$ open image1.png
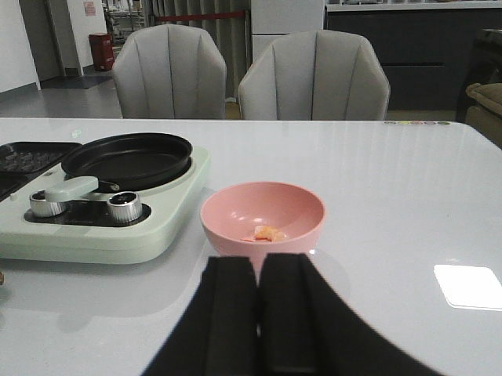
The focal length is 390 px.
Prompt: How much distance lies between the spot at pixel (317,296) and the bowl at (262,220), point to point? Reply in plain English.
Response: Straight line: 36.7 cm.

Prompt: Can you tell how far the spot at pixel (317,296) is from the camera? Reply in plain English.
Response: 8.8 cm from the camera.

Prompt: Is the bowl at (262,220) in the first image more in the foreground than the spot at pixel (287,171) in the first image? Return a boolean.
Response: true

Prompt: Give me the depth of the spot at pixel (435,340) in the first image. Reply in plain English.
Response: Maybe 31.9 cm.

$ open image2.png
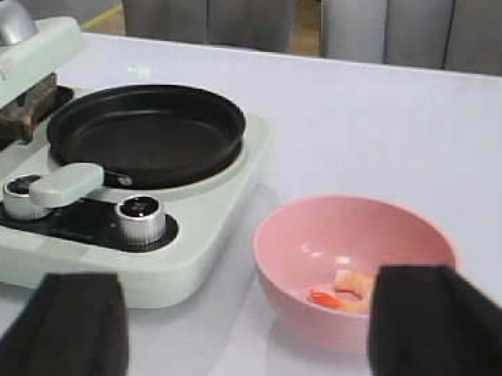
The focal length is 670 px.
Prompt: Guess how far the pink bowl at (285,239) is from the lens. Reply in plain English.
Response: The camera is 48.0 cm from the pink bowl at (285,239).

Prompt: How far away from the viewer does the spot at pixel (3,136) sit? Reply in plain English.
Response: It's roughly 56.4 cm from the lens.

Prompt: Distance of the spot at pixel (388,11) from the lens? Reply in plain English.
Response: It's roughly 131.1 cm from the lens.

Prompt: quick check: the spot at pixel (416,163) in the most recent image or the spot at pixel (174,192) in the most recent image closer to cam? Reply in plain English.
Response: Going with the spot at pixel (174,192) in the most recent image.

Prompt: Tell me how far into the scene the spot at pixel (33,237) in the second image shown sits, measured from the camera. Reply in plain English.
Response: Its depth is about 44.6 cm.

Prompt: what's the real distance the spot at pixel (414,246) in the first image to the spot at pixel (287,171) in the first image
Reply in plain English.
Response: Around 24.9 cm, point to point.

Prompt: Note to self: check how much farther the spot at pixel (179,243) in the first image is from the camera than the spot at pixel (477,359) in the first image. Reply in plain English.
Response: 15.2 cm.

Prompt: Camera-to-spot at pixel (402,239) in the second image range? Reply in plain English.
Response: It's 48.8 cm away.

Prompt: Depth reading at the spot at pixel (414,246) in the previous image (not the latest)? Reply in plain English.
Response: Around 43.9 cm.

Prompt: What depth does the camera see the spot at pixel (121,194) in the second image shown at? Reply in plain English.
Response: The spot at pixel (121,194) in the second image shown sits about 49.4 cm away.

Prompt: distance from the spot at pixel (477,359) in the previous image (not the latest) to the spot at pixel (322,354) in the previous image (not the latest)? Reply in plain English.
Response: roughly 29.8 cm

